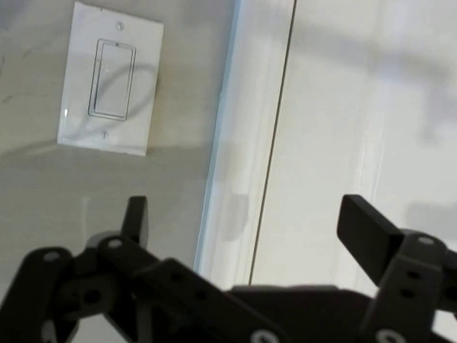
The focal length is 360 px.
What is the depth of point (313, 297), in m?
0.09
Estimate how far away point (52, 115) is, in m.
0.31
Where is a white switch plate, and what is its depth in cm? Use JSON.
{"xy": [115, 39], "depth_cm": 31.2}
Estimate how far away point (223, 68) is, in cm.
34.7
